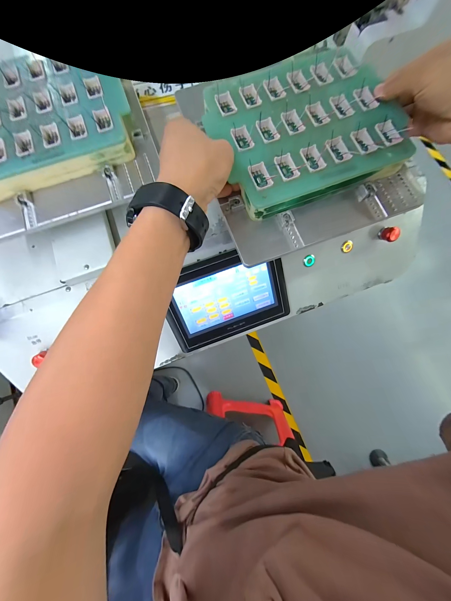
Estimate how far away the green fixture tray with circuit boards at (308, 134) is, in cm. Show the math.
Opposite edges: (229, 182), (405, 113)
Actual size ≈ 23.3 cm
Size in pixels = √((405 - 229)² + (182 - 113)²) = 189 px
Focal length ≈ 210 px
Depth = focal length · actual size / size in pixels = 210 · 23.3 / 189 = 25.9 cm
